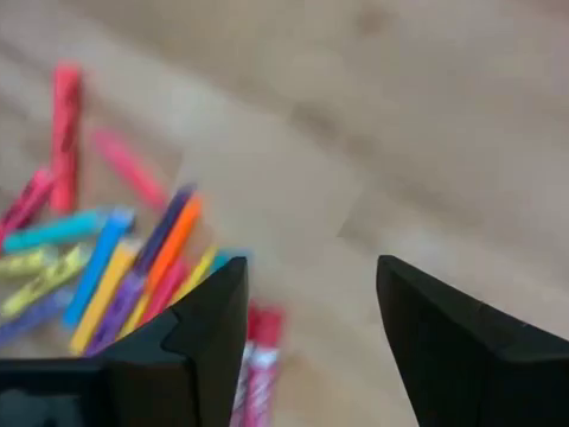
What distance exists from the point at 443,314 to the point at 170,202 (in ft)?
0.833

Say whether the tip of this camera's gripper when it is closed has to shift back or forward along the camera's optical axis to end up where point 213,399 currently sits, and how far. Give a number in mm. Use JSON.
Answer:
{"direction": "back", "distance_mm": 37}

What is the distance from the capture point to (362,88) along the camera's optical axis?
23.7cm

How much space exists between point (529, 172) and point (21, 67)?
16.07 inches

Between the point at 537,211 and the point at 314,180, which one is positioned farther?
the point at 314,180

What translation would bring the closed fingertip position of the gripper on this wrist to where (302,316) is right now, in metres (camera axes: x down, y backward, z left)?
(0.053, -0.160, -0.003)

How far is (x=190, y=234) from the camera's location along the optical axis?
0.296 meters

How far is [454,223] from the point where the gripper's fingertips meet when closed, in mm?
148

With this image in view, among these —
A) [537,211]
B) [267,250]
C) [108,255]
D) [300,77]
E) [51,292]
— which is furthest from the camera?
[51,292]

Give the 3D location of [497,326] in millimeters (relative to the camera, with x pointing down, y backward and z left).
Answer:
(20, -69, -38)

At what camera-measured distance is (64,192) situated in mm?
325

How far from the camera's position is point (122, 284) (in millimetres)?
309

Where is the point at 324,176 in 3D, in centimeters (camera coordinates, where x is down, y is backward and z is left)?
(-2.4, -25.3, -2.6)

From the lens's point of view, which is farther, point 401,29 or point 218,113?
point 218,113

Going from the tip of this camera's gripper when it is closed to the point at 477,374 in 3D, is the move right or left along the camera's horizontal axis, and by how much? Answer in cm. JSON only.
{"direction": "right", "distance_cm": 2.3}

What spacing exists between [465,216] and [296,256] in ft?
0.357

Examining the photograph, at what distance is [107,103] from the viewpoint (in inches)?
12.28

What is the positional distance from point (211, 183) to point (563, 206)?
0.716ft

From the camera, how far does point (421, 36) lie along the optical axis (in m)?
0.222

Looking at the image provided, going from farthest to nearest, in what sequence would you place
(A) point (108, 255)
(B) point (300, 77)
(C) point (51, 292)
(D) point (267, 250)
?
(C) point (51, 292)
(A) point (108, 255)
(D) point (267, 250)
(B) point (300, 77)

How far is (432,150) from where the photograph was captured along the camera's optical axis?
0.227 metres

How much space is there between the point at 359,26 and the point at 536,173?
0.132m

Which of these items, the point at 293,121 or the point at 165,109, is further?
the point at 165,109

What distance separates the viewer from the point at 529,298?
217 mm

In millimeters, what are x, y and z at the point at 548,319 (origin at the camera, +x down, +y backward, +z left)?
(59, -214, -147)

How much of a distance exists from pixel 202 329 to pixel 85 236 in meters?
0.308

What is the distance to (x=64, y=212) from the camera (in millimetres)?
340
